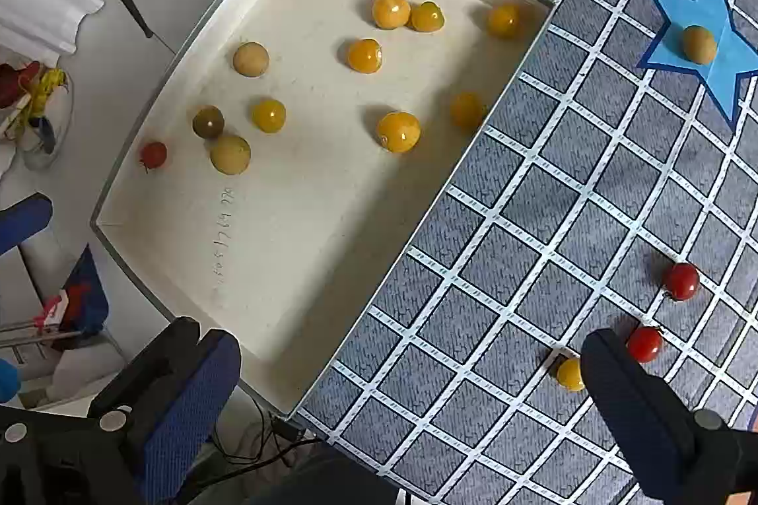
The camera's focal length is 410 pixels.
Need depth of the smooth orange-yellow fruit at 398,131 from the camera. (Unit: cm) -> 22.0 cm
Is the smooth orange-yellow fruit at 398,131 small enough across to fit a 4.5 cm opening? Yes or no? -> Yes
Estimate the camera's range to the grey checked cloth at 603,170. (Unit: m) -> 0.223 m
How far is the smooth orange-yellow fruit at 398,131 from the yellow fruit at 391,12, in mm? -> 80 mm
